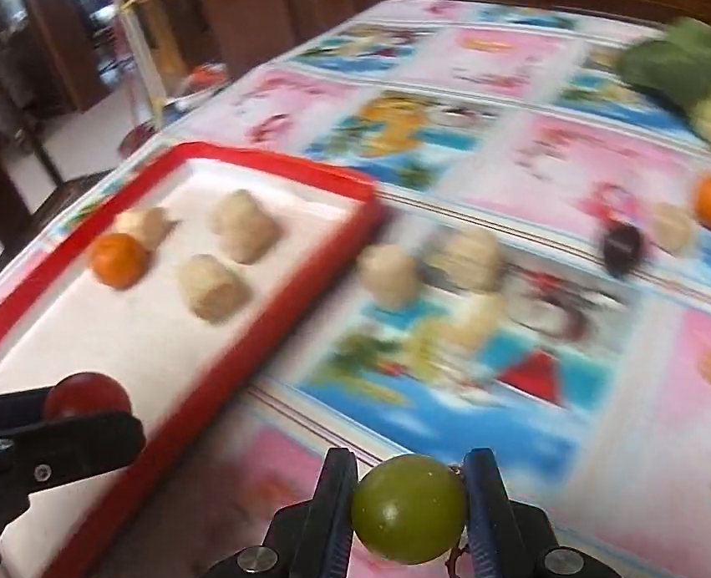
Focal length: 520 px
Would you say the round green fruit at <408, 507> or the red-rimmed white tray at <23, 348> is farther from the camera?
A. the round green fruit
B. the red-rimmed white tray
B. the red-rimmed white tray
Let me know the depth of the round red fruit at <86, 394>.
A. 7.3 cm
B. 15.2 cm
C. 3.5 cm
B. 15.2 cm
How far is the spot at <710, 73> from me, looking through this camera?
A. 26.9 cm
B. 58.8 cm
A. 26.9 cm
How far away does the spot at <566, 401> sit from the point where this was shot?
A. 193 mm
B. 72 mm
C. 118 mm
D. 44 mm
A. 193 mm
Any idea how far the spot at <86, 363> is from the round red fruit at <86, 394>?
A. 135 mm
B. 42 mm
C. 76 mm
A. 135 mm
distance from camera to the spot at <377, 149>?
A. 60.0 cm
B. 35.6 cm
B. 35.6 cm
